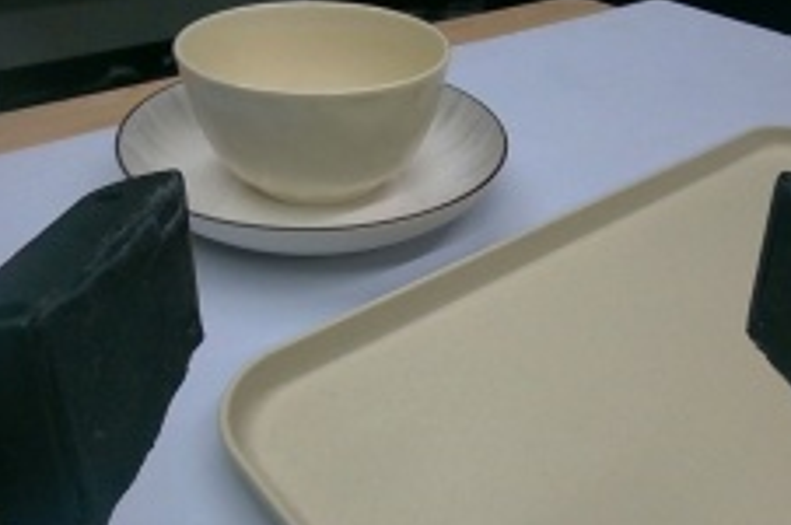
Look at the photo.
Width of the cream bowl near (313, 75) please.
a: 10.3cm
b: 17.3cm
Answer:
a
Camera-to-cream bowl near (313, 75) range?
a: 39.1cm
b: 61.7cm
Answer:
a
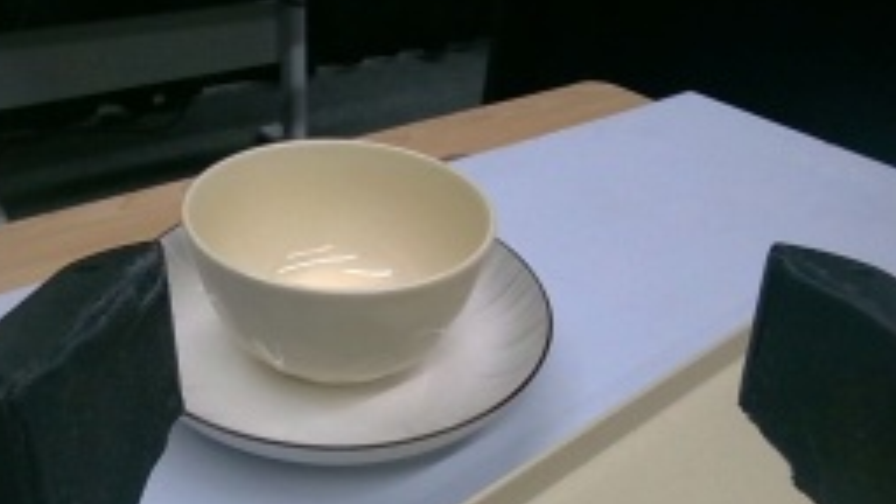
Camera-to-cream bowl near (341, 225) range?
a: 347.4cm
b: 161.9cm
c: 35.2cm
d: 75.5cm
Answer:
c
